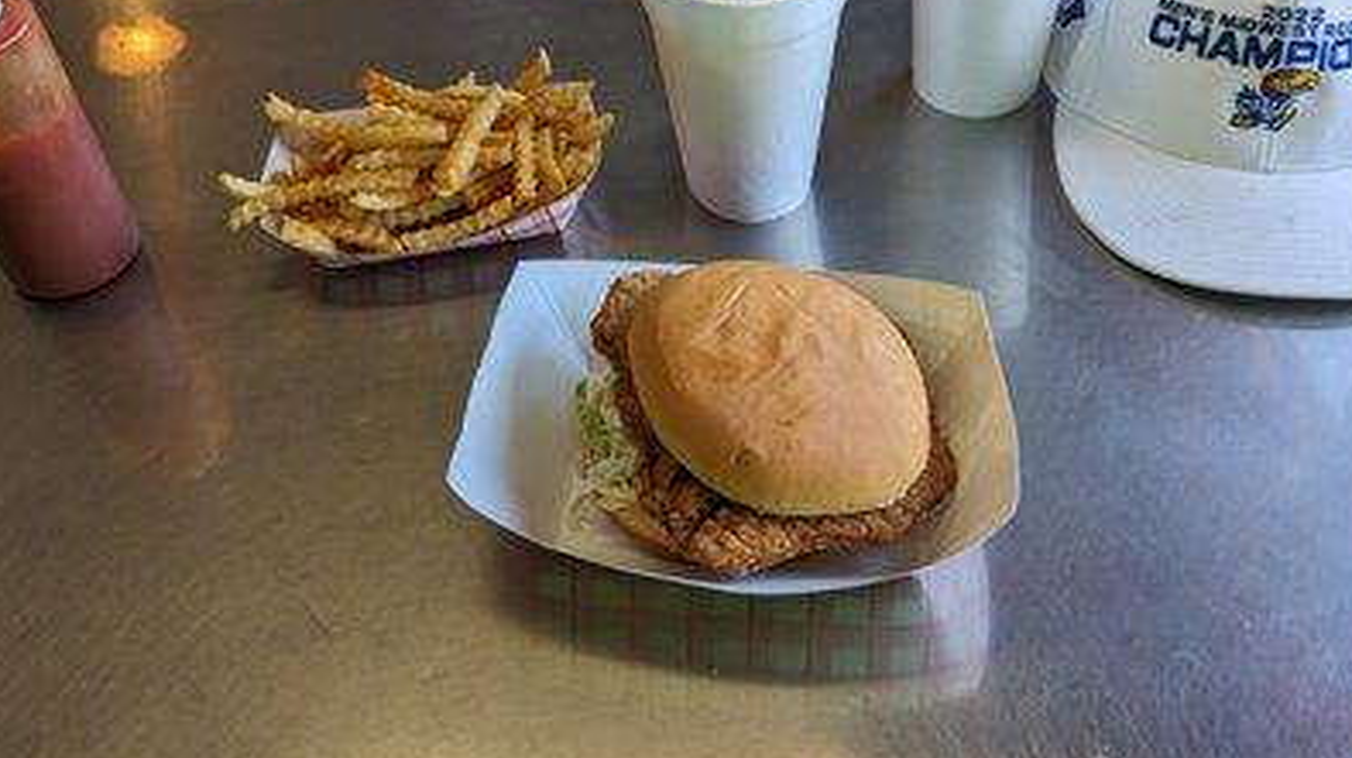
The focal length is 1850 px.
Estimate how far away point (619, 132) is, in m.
0.853
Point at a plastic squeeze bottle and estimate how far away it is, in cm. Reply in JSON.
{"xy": [5, 128], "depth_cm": 70.8}
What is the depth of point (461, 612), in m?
0.655
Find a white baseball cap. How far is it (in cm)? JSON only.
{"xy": [1254, 108], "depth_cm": 76.8}
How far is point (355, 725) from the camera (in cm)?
62.4
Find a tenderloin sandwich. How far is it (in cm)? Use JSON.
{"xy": [756, 416], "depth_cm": 63.3}
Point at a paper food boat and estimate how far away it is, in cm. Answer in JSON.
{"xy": [571, 523], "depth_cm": 66.1}
